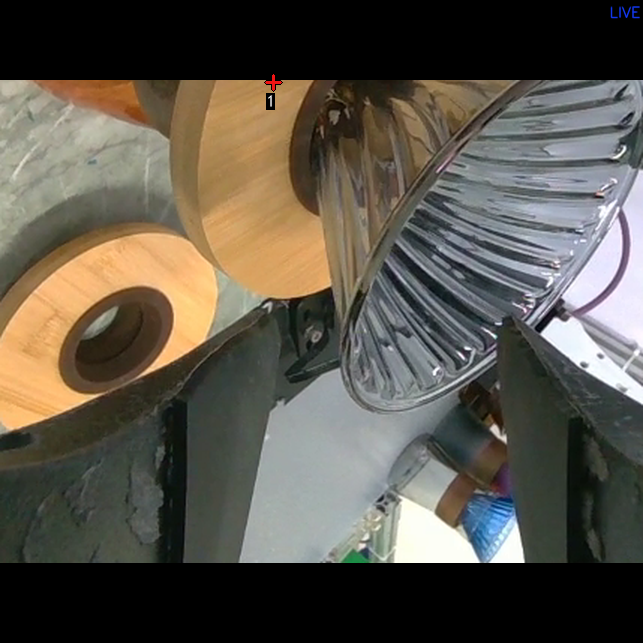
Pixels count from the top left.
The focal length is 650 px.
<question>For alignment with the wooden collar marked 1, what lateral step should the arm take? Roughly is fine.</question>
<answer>left 3 cm</answer>
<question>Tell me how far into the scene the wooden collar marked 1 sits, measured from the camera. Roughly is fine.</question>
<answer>16 cm</answer>
